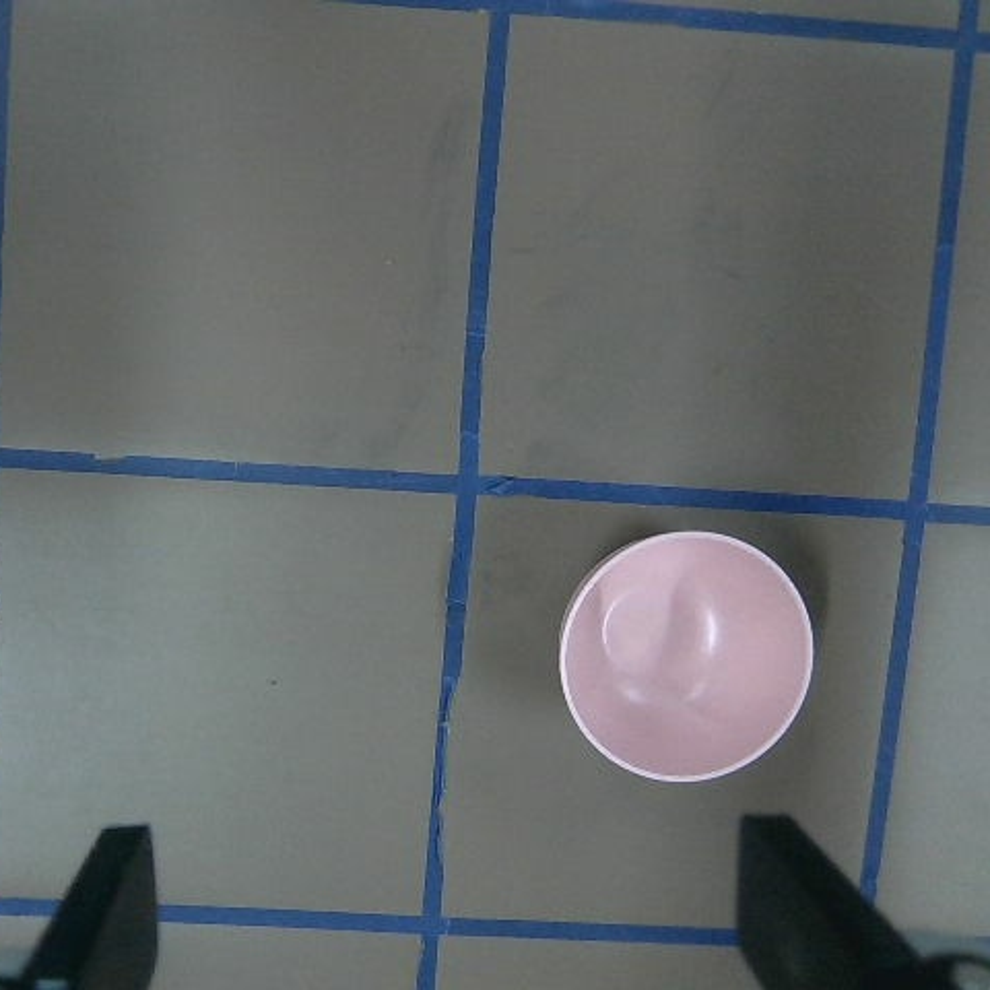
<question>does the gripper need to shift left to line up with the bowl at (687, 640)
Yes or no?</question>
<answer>no</answer>
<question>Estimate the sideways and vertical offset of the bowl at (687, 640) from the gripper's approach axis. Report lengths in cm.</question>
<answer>right 15cm; down 5cm</answer>
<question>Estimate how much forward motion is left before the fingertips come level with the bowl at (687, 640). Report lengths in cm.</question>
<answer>about 34cm</answer>
